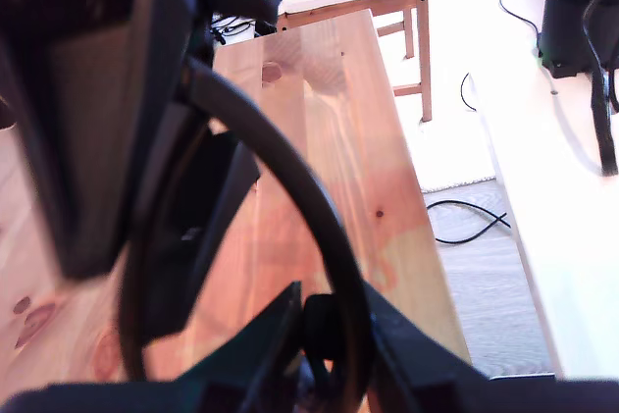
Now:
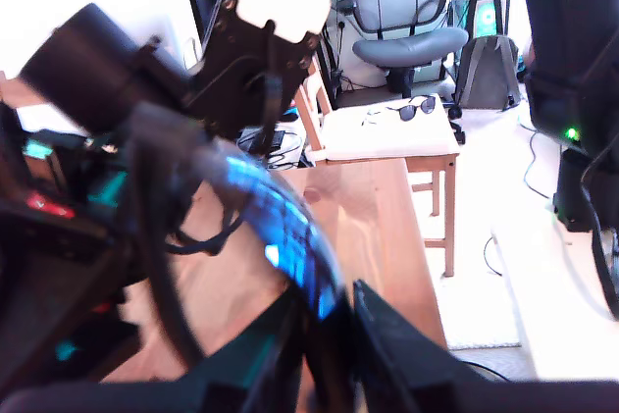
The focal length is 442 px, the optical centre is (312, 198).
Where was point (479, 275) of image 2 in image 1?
[456, 115]
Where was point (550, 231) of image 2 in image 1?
[537, 78]
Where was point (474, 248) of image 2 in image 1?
[450, 87]
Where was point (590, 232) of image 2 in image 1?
[579, 78]
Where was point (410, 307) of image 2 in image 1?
[389, 187]
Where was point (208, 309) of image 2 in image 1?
hidden
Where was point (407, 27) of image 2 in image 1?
out of view
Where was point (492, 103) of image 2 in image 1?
out of view
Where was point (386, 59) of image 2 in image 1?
out of view
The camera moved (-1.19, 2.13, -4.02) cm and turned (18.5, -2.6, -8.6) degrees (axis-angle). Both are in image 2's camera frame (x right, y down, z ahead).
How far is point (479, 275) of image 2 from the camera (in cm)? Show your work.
Same point in image 1: (456, 115)
Lens distortion: small
Without the rotation = (456, 115) rotated by (-18.5, 2.6, 8.6) degrees = (479, 283)
Disparity in y = 283 - 275 = 8 px, too small to triangulate
Estimated depth ≈ 148.3 cm
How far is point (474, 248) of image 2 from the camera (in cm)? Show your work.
Same point in image 1: (450, 87)
Lens distortion: small
Without the rotation = (450, 87) rotated by (-18.5, 2.6, 8.6) degrees = (474, 254)
Disparity in y = 254 - 248 = 6 px, too small to triangulate
Estimated depth ≈ 160.3 cm
